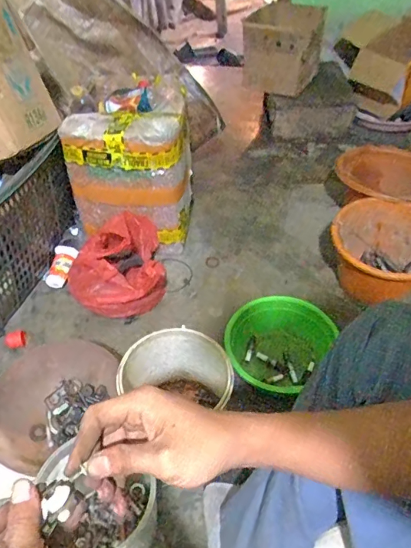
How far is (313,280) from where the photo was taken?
1117mm

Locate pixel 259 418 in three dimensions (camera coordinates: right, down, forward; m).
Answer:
(0.046, 0.121, 0.370)

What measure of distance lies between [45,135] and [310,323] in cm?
67.4

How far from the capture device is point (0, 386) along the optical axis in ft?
2.653

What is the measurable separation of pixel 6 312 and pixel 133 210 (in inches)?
14.19

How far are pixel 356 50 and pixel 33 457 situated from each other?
4.732ft

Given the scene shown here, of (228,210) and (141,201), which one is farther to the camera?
(228,210)

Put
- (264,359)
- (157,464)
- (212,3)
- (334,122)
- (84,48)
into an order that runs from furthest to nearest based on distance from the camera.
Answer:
(212,3), (334,122), (84,48), (264,359), (157,464)

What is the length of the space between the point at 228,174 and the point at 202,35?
106.2 centimetres

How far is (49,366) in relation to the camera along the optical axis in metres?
0.850

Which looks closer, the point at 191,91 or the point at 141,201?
the point at 141,201

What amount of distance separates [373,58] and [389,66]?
0.065 metres

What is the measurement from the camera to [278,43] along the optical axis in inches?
55.53

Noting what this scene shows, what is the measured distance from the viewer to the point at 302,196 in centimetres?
125.5

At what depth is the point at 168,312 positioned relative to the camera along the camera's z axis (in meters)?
1.028

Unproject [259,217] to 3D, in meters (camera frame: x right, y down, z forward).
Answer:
(0.151, -0.160, 1.232)

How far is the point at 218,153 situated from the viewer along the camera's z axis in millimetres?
1418

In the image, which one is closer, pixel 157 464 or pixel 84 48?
pixel 157 464

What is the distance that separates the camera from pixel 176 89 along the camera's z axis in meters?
0.994

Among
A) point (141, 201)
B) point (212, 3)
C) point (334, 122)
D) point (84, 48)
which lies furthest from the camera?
point (212, 3)

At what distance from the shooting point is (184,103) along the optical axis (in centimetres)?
103.0

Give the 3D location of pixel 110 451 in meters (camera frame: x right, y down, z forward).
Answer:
(-0.073, 0.135, 0.335)

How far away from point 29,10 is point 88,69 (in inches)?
7.38
